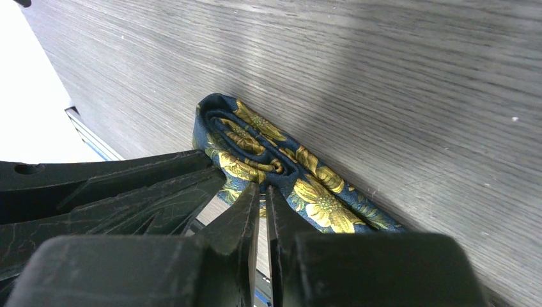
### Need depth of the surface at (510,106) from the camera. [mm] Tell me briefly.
Looking through the camera, the surface at (510,106) is about 78 mm away.

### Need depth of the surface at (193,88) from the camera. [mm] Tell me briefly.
Looking through the camera, the surface at (193,88) is about 183 mm away.

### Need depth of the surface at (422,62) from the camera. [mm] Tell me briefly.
Looking through the camera, the surface at (422,62) is about 87 mm away.

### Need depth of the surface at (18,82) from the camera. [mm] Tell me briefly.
Looking through the camera, the surface at (18,82) is about 437 mm away.

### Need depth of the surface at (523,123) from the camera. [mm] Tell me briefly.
Looking through the camera, the surface at (523,123) is about 79 mm away.

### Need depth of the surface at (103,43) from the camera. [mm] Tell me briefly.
Looking through the camera, the surface at (103,43) is about 239 mm away.

